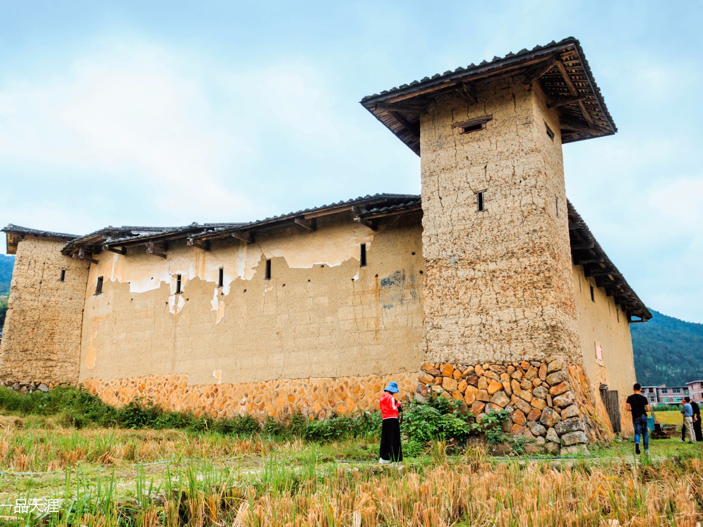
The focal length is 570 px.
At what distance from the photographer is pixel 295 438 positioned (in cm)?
1115

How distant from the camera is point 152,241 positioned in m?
17.0

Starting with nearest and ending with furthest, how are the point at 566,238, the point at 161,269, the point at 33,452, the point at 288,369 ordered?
1. the point at 33,452
2. the point at 566,238
3. the point at 288,369
4. the point at 161,269

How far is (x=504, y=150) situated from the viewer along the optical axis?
442 inches

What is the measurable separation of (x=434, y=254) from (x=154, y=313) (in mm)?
9710

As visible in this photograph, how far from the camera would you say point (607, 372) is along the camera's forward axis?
615 inches

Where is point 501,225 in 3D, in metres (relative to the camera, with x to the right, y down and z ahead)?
(2.88, -0.74, 10.89)

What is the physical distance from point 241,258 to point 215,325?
199cm

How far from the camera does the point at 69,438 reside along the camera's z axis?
8.37 metres

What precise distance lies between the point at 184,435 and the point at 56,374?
9.55 meters

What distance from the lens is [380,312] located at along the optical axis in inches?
518

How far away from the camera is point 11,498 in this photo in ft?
15.5

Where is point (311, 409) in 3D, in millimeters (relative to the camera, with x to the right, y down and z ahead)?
(-927, 3433, 13408)

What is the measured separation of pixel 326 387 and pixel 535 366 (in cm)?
528

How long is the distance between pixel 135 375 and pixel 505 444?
38.4ft

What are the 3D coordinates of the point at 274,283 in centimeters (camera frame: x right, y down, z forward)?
(-203, 53, 1514)

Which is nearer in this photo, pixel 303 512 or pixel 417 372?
pixel 303 512

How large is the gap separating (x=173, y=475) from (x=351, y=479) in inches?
76.1

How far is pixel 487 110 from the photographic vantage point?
11634 millimetres

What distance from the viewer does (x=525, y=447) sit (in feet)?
30.7

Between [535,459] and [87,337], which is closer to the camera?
[535,459]

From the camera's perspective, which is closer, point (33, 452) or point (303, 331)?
point (33, 452)

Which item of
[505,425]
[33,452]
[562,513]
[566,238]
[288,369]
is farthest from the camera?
[288,369]
